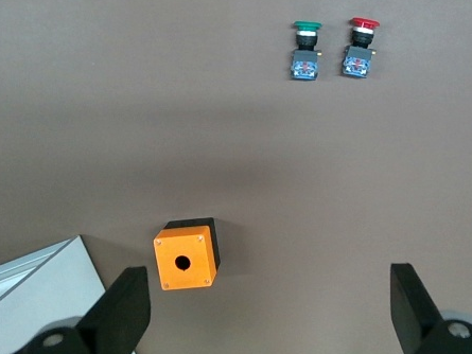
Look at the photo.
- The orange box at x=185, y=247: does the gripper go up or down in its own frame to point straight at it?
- Down.
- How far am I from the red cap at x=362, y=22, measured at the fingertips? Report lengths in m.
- Around 0.441 m.
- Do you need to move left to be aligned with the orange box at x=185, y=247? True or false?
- True.
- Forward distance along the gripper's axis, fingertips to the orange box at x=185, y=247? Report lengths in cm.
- Around 38.6 cm.
